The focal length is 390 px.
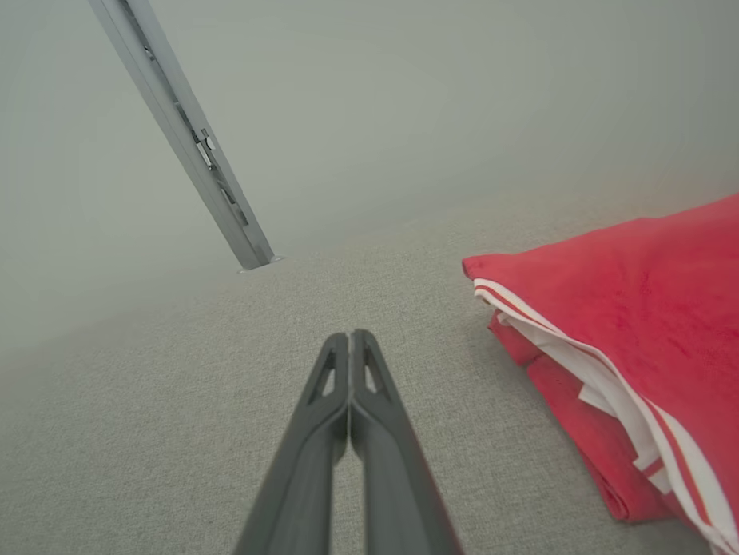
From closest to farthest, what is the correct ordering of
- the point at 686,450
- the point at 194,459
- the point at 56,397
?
the point at 686,450, the point at 194,459, the point at 56,397

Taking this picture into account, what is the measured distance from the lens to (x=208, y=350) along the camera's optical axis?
352mm

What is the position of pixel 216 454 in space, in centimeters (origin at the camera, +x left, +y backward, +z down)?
(10.2, -25.3, 11.8)

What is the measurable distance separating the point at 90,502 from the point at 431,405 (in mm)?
242

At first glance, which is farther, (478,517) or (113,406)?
(113,406)

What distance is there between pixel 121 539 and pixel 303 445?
24.6 centimetres

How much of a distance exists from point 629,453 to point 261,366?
242 mm

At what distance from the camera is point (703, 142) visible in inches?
25.98

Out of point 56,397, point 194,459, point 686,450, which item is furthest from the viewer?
point 56,397

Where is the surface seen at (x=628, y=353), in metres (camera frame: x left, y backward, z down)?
(-0.120, -0.188, 0.035)

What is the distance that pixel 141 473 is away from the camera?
0.852 ft

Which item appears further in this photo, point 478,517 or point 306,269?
point 306,269

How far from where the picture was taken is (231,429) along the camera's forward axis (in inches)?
10.53

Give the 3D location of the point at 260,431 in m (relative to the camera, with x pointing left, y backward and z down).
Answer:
(0.074, -0.260, 0.104)

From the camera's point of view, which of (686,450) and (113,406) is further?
(113,406)

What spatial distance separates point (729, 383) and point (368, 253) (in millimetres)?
301

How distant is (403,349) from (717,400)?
0.544 ft

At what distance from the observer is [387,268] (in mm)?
379

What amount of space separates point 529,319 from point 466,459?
0.079 meters

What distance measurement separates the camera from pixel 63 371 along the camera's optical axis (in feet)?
1.341

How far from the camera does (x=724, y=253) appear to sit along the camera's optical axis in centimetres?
20.9

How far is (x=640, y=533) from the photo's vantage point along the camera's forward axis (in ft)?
0.546

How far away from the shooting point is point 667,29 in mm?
551
